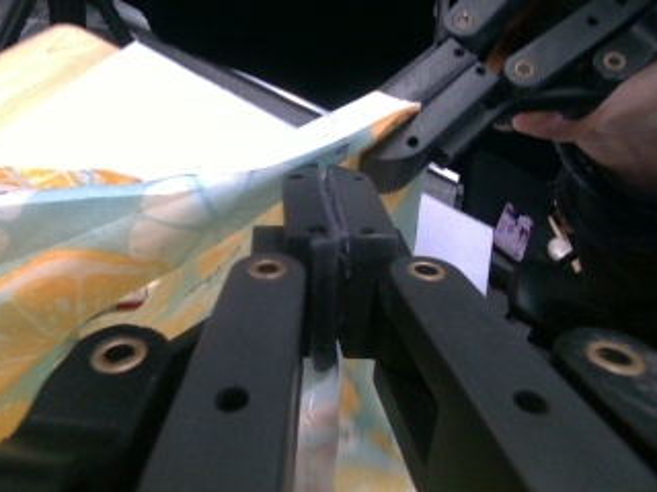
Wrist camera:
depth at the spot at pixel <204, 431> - 0.05 m
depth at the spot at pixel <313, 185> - 0.11 m
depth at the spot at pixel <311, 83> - 1.40 m
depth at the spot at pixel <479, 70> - 0.15 m
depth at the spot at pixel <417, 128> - 0.16 m
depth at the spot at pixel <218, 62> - 1.50 m
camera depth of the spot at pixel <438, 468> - 0.07 m
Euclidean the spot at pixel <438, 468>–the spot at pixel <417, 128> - 0.12 m
